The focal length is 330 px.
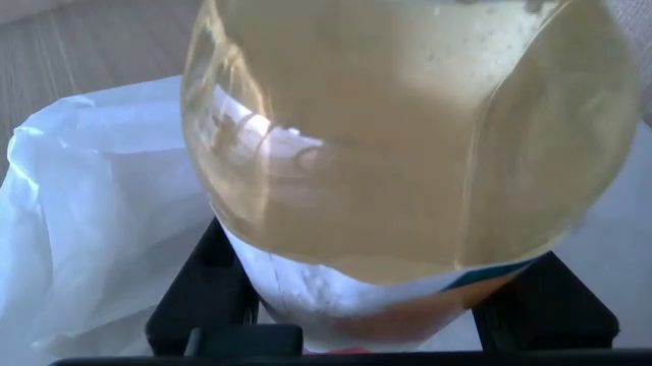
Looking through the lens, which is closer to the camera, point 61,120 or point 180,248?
point 61,120

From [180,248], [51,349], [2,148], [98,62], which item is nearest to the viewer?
[51,349]

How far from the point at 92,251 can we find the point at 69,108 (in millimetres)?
69

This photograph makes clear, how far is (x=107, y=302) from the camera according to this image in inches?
6.52

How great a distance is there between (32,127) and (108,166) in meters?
0.03

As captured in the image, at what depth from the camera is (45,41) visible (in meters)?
0.35

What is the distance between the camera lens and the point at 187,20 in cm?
35.9

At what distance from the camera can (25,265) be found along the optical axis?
0.13 meters

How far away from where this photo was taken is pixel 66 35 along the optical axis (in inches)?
14.01

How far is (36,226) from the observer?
0.458ft

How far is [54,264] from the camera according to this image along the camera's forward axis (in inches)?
5.65

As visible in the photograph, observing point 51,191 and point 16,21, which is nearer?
point 51,191

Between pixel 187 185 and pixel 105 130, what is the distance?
0.05 meters

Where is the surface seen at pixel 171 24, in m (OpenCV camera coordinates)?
(-0.167, -0.169, 0.357)

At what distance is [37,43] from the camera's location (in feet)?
1.15

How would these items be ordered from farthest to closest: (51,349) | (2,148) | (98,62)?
1. (98,62)
2. (2,148)
3. (51,349)

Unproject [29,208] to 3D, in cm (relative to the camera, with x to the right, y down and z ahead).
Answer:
(-12.6, 1.2, 13.9)

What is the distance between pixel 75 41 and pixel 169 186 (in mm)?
286

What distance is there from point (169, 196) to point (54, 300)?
2.67 inches

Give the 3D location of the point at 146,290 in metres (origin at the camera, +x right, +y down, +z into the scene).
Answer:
(-0.096, 0.059, 0.175)

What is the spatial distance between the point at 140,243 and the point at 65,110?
7.6 cm

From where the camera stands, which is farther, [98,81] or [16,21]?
[16,21]

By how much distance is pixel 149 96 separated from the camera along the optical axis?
161mm
